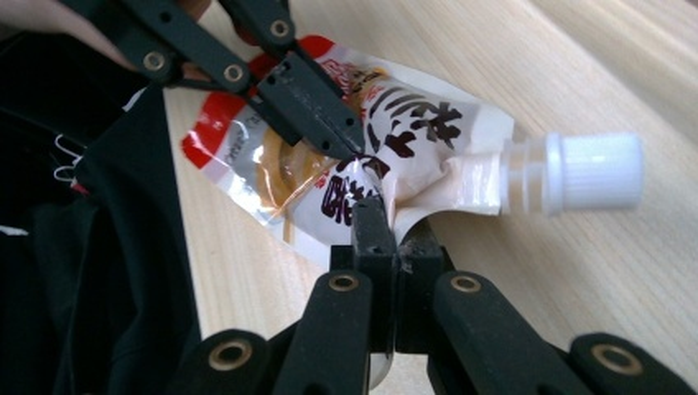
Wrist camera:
(1) Let me know the depth of the pouch at pixel (428, 140). Report lengths in centimeters. Tell me briefly.
Solution: About 8.5 cm from the camera.
(2) Which is the more distant of the surface at (117, 310) and the surface at (311, 218)? Answer in a sentence.
Solution: The surface at (117, 310) sits farther back.
(3) Estimate how far from the lens the surface at (303, 262) is. Report lengths in centimeters. Answer in a sentence.
Solution: The camera is 14.2 cm from the surface at (303, 262).
(4) Say the depth of the surface at (692, 130). Report lengths in centimeters. Answer in a sentence.
Solution: Its depth is about 10.1 cm.
(5) the depth at the surface at (511, 50), in centimeters? Tell me briefly.
Solution: Close to 13.5 cm.
(6) Of the surface at (456, 162) and the surface at (303, 269), which lies nearer to the camera? Tell me briefly.
Solution: Going with the surface at (456, 162).
(7) For the log: distance between the surface at (311, 218) and the pouch at pixel (428, 140), in centimeters? Answer in a sentence.
Solution: That's roughly 4.4 cm.
